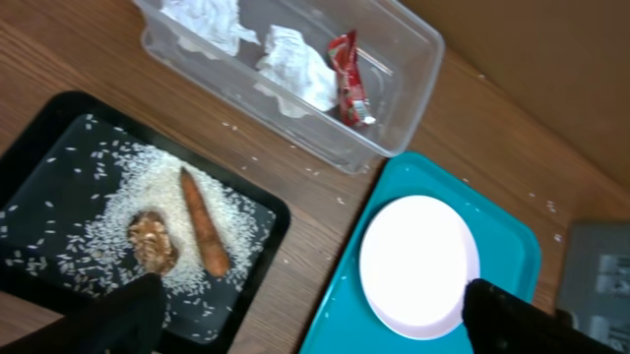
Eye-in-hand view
From the camera's point of view, is point 416,82 or point 37,170 farther away?
Answer:
point 416,82
